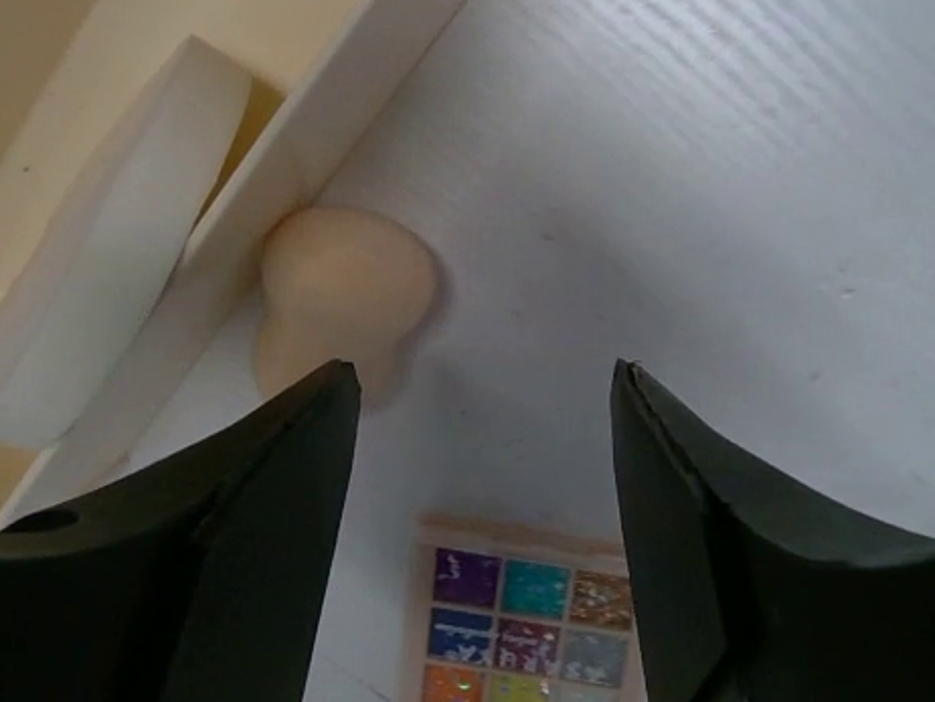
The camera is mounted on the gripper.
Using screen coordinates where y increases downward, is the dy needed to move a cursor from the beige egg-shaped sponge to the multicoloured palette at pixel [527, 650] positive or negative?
positive
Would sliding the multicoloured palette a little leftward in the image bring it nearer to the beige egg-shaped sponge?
yes
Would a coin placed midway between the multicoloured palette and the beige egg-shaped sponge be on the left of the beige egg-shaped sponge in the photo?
no
